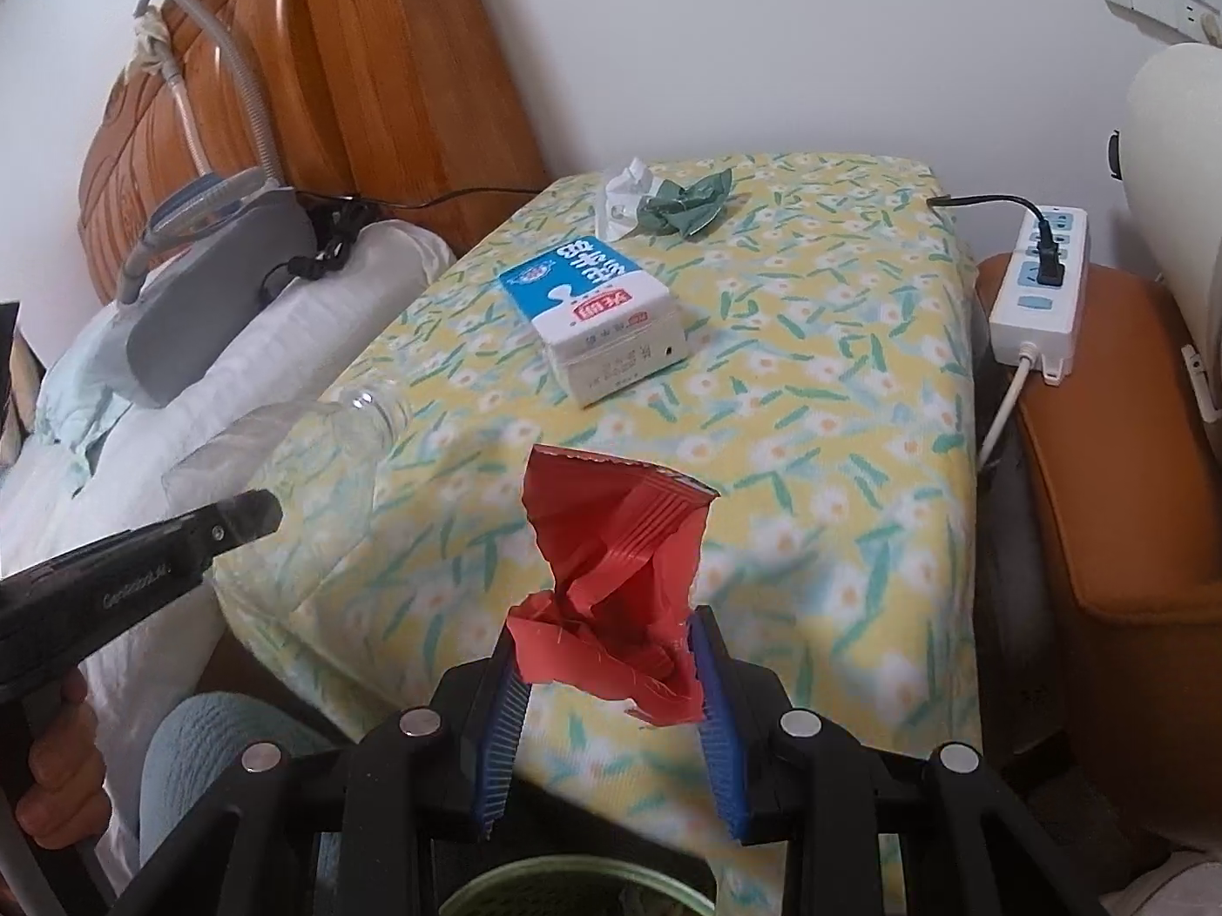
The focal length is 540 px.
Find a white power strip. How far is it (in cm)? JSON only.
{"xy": [1033, 318], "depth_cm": 23.5}
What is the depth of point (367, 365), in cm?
35.8
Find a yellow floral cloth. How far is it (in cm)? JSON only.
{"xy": [820, 396], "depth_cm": 22.0}
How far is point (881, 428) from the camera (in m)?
0.20
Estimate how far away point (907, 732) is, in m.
0.13
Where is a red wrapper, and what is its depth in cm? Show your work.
Pixel: (621, 526)
Endpoints: (600, 697), (629, 460)
Span in the image = √((629 - 600)² + (697 - 460)²) = 239 px
Physical span ≈ 4.8 cm
Depth = focal length × physical span / span in the image = 540 × 4.8 / 239 = 10.8 cm
